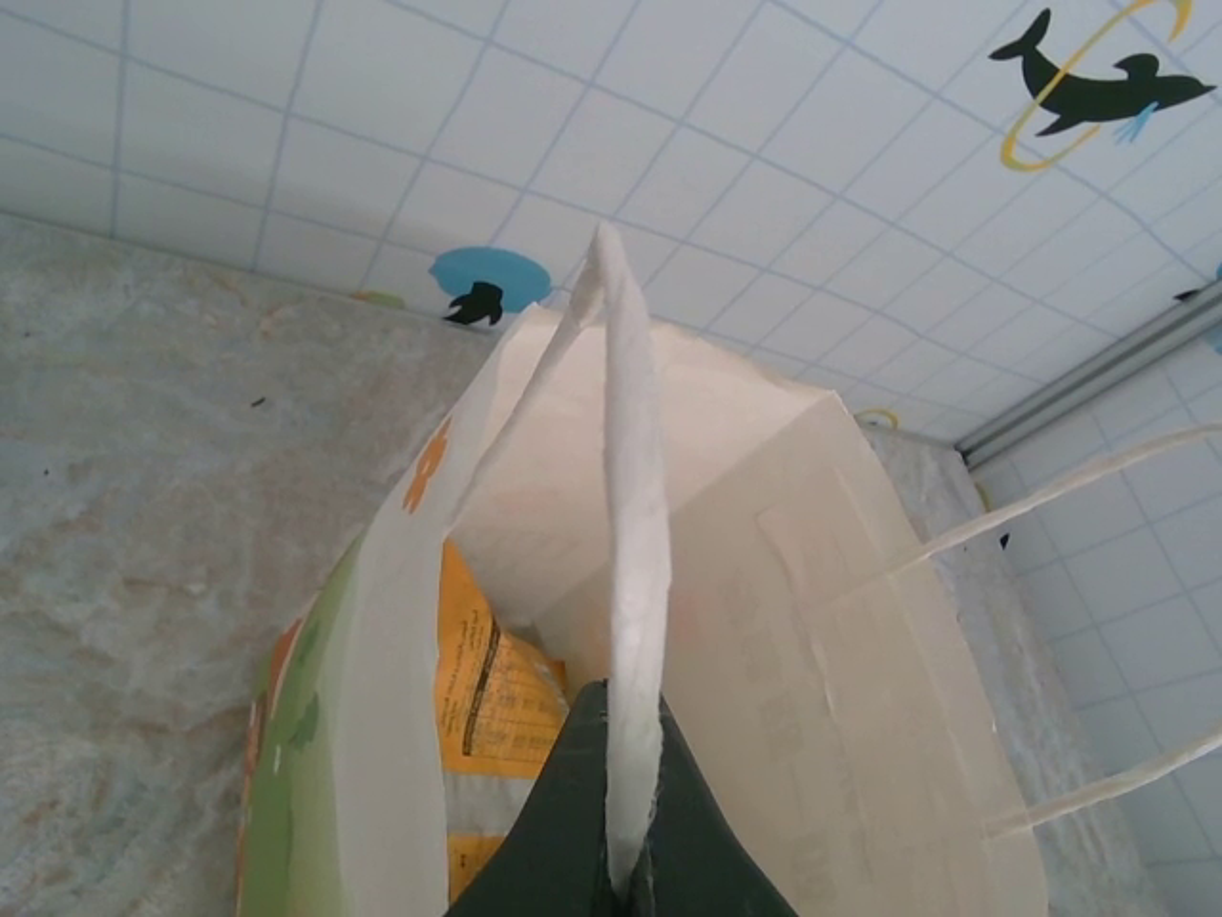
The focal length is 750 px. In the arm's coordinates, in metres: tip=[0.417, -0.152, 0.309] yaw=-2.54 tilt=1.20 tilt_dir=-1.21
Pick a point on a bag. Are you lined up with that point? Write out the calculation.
Bag: at (821, 682)
Spot straight below the gripper: below the picture
Gap right in the picture: about 0.136 m
Gap up in the picture: about 0.061 m
Picture right, in the arm's axes = (cos(yaw), sin(yaw)) = (cos(-2.54), sin(-2.54)) = (-0.824, -0.566)
Picture up, in the arm's axes = (-sin(yaw), cos(yaw)) = (0.566, -0.824)
Move = gap right * picture right + gap up * picture up = 0.136 * (-0.824, -0.566) + 0.061 * (0.566, -0.824) = (-0.078, -0.127) m
Target = tip + move = (0.417, -0.152) + (-0.078, -0.127) = (0.339, -0.279) m
Length of the move = sqrt((-0.078)^2 + (-0.127)^2) = 0.149 m
Lined up (within 0.02 m)? 0.149 >= 0.02, so no
